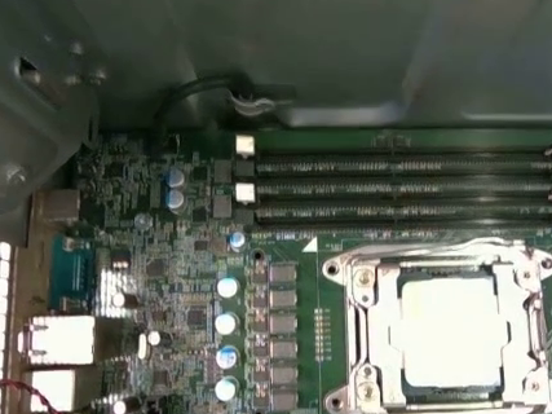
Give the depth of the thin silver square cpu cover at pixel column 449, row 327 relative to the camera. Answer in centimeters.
20.3 centimeters
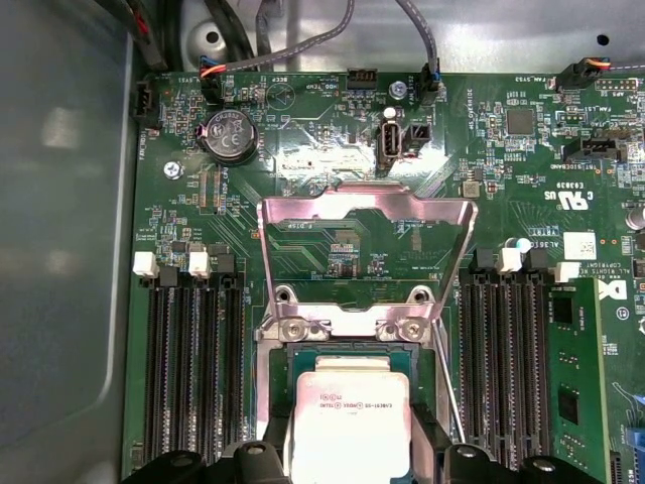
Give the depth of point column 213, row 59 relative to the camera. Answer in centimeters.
18.8 centimeters
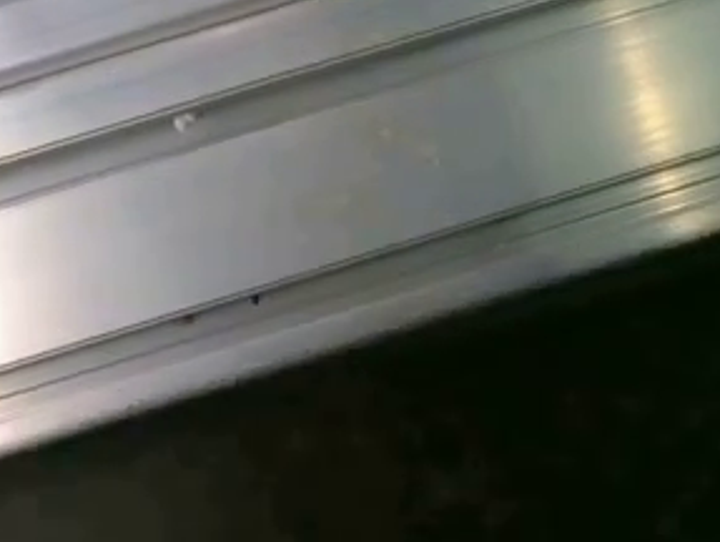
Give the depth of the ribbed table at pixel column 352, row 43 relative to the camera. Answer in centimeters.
20.8 centimeters
